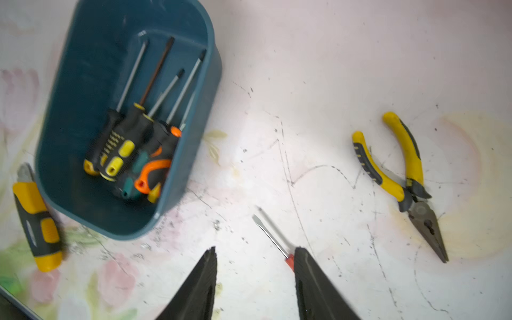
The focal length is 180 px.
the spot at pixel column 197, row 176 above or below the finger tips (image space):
Above.
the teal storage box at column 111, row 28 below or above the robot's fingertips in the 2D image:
Above.
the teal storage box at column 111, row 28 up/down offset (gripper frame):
Up by 4.8 inches.
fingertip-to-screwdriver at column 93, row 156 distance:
10.2 inches.
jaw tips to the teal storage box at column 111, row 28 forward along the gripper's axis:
7.8 inches.
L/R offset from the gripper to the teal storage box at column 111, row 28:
Left by 7.0 inches.
